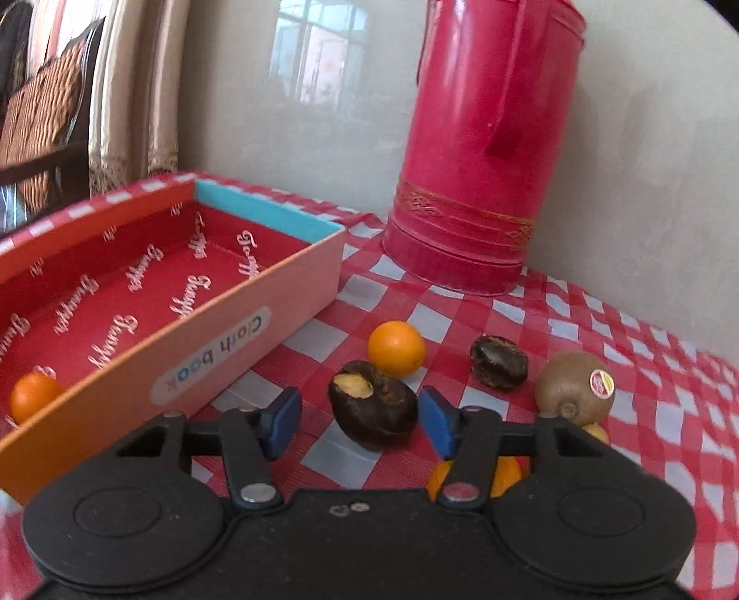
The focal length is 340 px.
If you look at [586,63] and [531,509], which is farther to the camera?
[586,63]

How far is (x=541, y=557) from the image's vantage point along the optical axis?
37 mm

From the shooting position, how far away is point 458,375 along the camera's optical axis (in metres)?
0.209

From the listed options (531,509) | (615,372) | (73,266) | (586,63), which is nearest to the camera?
(531,509)

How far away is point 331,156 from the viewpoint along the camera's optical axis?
453 mm

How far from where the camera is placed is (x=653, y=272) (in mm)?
318

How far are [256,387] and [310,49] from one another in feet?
1.542

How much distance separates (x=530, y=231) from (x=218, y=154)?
0.526 meters

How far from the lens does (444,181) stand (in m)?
0.263

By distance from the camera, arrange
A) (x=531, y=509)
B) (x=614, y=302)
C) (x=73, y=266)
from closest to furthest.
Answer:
(x=531, y=509) < (x=73, y=266) < (x=614, y=302)

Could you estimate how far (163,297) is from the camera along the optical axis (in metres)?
0.218

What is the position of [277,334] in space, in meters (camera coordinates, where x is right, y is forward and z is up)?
(-0.048, 0.196, -0.013)

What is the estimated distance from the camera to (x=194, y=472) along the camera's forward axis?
126 millimetres

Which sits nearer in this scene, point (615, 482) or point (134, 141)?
point (615, 482)

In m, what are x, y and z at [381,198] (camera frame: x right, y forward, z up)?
(0.028, 0.448, 0.156)

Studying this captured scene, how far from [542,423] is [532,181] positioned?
0.240 meters

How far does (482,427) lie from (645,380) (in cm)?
25.0

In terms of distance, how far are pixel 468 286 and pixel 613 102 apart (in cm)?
29.9

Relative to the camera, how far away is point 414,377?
0.202 metres

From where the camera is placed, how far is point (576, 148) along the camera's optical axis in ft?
1.017

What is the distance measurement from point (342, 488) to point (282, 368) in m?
0.080

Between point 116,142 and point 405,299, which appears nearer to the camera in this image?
point 405,299

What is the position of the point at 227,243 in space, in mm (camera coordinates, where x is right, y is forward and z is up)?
(-117, 282, 62)
